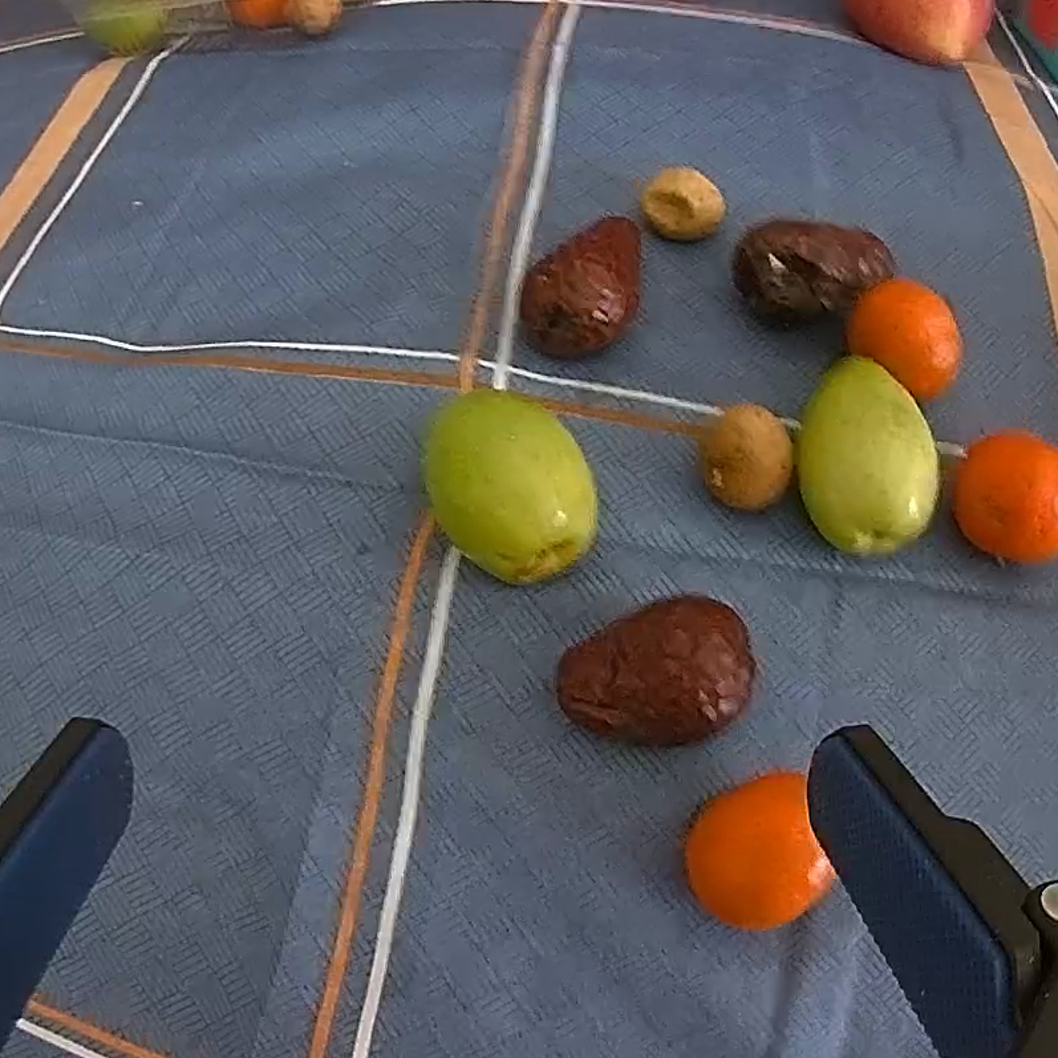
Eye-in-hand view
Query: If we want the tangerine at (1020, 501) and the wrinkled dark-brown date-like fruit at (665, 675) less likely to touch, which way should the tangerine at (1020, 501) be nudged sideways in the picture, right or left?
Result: right
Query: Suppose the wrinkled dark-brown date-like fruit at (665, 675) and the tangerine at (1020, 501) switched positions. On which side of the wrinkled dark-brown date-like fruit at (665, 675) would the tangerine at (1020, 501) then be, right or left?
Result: left
